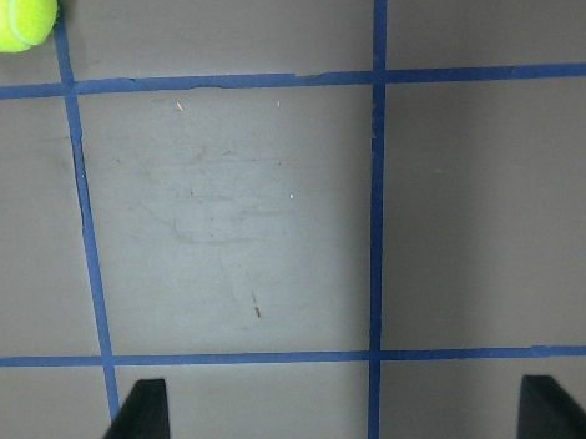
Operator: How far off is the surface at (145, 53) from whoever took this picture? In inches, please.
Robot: 17.8 in.
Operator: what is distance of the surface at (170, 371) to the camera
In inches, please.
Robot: 20.7 in or so.
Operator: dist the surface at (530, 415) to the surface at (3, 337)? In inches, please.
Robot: Close to 19.8 in.
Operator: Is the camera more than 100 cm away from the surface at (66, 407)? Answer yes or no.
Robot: No
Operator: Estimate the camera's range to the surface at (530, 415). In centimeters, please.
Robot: Somewhere near 13.4 cm.
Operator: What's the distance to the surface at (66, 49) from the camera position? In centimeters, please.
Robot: It's about 45.3 cm away.
